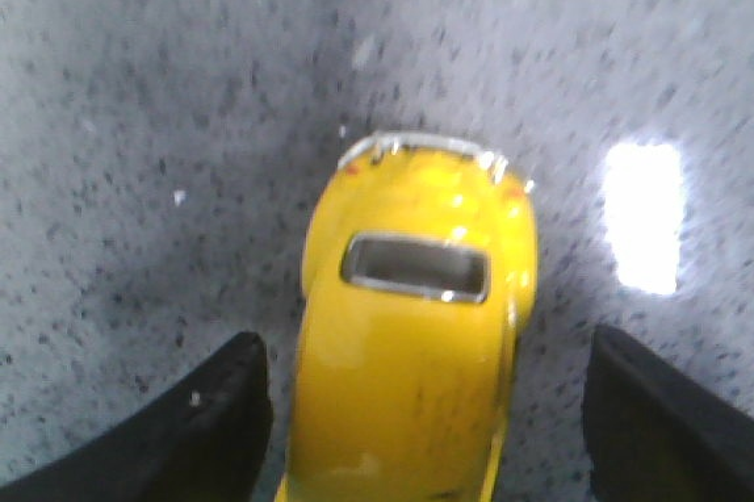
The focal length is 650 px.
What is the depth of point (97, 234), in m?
0.145
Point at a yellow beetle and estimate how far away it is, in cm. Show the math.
Location: (418, 276)
Endpoints: (299, 342), (511, 372)
Size in the image = sqrt((511 - 299)**2 + (372 - 342)**2) = 214 px
Actual size ~ 3.6 cm
Depth = focal length * actual size / size in the image = 650 * 3.6 / 214 = 10.9 cm
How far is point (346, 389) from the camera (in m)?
0.103
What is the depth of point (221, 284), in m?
0.144
